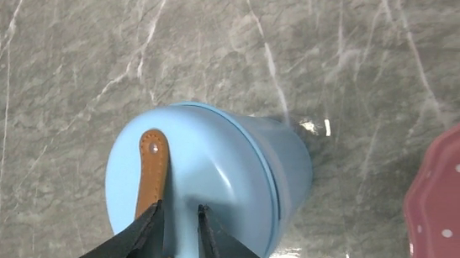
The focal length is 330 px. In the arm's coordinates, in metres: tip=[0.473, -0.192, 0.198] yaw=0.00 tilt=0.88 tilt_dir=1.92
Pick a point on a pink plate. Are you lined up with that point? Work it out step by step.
Pink plate: pixel (435, 197)
Where the gripper would land if it went straight down: (190, 207)
Offset right in the picture ~ 0.137 m
Offset up in the picture ~ -0.008 m (measured in the arm's xy plane; from this camera angle, the point appears above the landing spot)
Picture right, in the arm's axes = (cos(yaw), sin(yaw)) = (cos(0.00), sin(0.00)) = (1.000, 0.000)
Picture up, in the arm's axes = (-sin(yaw), cos(yaw)) = (0.000, 1.000)
Move = offset right * picture right + offset up * picture up = 0.137 * (1.000, 0.000) + (-0.008) * (0.000, 1.000) = (0.137, -0.008) m
Goal = tip + move = (0.473, -0.192) + (0.137, -0.008) = (0.610, -0.200) m
Length of the move = sqrt(0.137**2 + (-0.008)**2) = 0.137 m
Lined up (within 0.02 m)? 0.137 >= 0.02, so no
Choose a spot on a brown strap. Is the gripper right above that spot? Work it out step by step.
Brown strap: pixel (153, 144)
Where the gripper would land if it went straight down: (190, 207)
Offset right in the picture ~ -0.019 m
Offset up in the picture ~ 0.030 m
Picture right, in the arm's axes = (cos(yaw), sin(yaw)) = (cos(0.00), sin(0.00)) = (1.000, 0.000)
Picture up, in the arm's axes = (-sin(yaw), cos(yaw)) = (0.000, 1.000)
Move = offset right * picture right + offset up * picture up = -0.019 * (1.000, 0.000) + 0.030 * (0.000, 1.000) = (-0.019, 0.030) m
Goal = tip + move = (0.473, -0.192) + (-0.019, 0.030) = (0.454, -0.162) m
Length of the move = sqrt((-0.019)**2 + 0.030**2) = 0.036 m
Lined up (within 0.02 m)? 0.036 >= 0.02, so no
